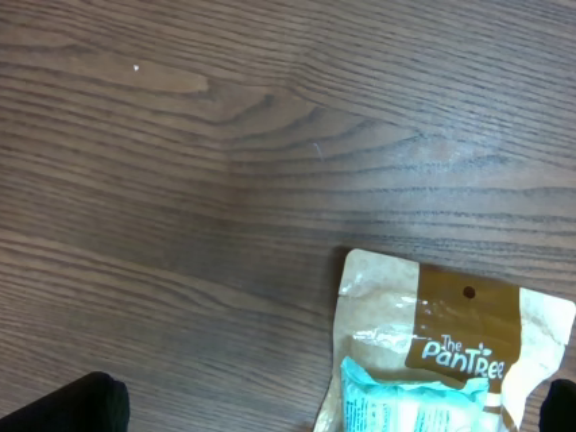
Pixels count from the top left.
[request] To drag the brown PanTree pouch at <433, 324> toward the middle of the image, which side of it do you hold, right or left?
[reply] left
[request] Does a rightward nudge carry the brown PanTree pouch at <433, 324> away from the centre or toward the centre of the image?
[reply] away from the centre
